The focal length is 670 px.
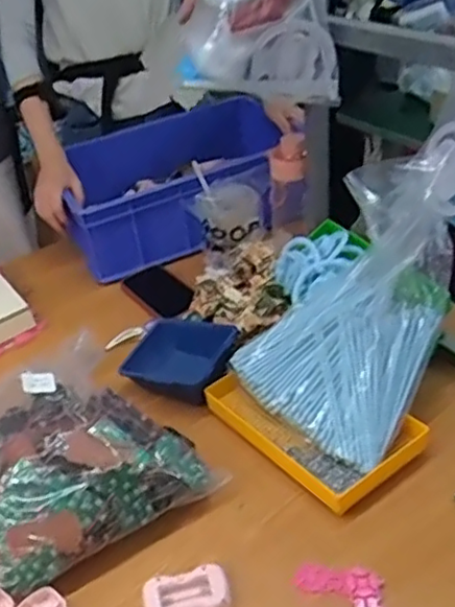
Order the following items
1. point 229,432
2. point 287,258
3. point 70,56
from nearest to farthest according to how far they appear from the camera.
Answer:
point 229,432, point 287,258, point 70,56

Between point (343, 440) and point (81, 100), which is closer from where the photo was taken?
point (343, 440)

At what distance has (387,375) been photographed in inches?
30.80

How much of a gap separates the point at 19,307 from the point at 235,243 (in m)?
0.359

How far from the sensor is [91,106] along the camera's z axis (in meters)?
1.272

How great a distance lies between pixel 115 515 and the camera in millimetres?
693

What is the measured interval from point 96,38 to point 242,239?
482mm

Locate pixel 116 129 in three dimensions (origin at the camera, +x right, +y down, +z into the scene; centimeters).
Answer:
(-21.0, -32.3, 127.3)

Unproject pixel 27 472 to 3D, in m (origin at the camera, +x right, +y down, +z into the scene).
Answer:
(-0.213, 0.180, 0.688)

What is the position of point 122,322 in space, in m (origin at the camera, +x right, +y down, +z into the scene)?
(-0.169, 0.031, 1.067)

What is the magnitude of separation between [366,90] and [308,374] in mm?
839

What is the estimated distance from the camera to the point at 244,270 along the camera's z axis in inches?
39.67

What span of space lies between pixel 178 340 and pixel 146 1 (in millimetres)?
634

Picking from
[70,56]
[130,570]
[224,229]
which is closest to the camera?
[130,570]

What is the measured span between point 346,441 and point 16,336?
1.834 feet

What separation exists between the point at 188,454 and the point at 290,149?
0.452 meters

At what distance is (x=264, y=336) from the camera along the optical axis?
2.848ft

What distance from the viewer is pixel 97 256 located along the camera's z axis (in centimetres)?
113.5

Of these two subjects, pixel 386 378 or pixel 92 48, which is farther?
pixel 92 48

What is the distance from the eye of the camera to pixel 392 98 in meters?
1.420

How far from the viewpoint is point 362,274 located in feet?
2.769

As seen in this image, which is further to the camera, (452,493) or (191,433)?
(191,433)

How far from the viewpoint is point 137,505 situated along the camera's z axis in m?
0.707
